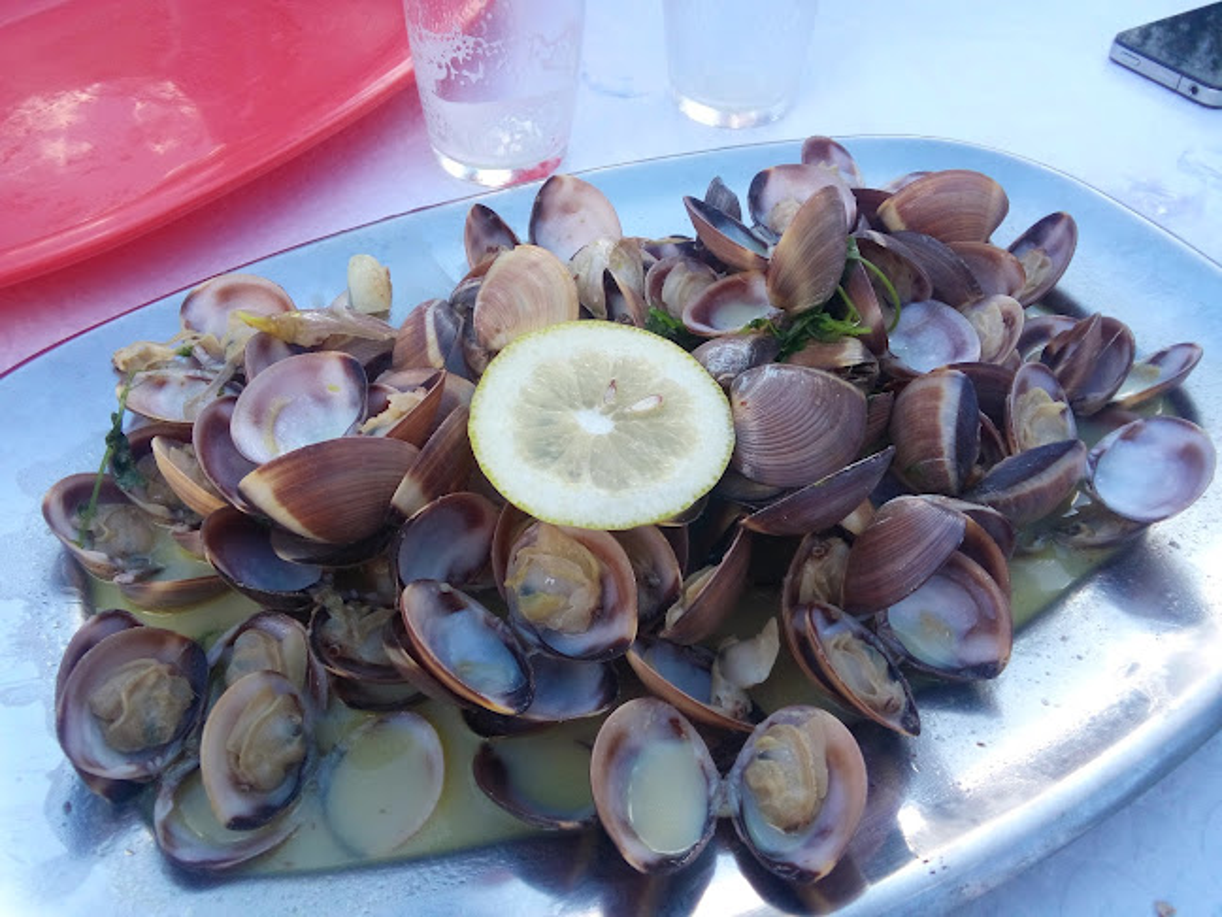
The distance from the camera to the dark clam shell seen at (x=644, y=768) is 28 cm.
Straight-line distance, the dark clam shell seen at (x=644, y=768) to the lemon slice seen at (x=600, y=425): 7 cm.
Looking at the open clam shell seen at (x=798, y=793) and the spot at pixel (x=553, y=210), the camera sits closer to the open clam shell seen at (x=798, y=793).
